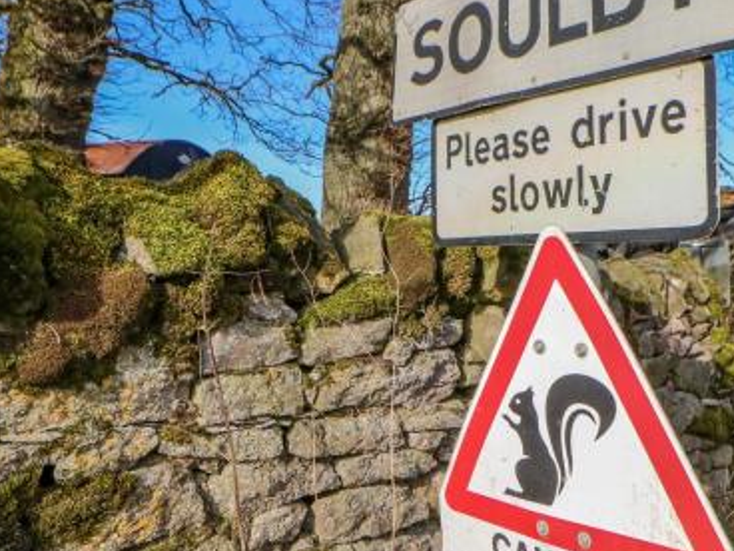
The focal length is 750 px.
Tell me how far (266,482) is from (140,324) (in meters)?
0.64

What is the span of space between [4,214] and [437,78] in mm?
1242

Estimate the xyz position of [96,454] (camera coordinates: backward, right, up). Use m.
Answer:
(-2.30, -0.75, -0.49)

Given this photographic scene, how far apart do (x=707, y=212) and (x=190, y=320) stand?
1.61 metres

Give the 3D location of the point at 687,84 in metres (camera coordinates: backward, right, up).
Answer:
(-1.41, 0.64, 0.38)

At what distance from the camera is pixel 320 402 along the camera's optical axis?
2622 mm

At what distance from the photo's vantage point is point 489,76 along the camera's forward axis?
1.88 meters

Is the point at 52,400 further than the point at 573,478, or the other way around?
the point at 52,400

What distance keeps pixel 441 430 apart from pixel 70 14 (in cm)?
472

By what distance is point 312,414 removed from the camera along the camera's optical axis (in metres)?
2.61

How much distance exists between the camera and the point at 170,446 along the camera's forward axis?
2.39 metres

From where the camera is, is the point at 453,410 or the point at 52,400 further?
the point at 453,410

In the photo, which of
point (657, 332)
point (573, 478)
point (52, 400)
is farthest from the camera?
point (657, 332)

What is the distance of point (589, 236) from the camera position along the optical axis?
158 centimetres

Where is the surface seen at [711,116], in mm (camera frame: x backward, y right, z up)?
(-1378, 668, 306)

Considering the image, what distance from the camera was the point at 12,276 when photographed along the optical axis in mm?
2205

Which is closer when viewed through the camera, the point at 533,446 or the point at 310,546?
the point at 533,446

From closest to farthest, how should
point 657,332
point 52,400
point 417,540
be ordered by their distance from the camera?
point 52,400
point 417,540
point 657,332

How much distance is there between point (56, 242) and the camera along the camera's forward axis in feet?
7.62

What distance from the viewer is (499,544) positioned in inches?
67.4

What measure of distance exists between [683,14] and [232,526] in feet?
6.45

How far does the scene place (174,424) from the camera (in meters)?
2.41

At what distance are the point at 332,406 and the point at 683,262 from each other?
317 centimetres
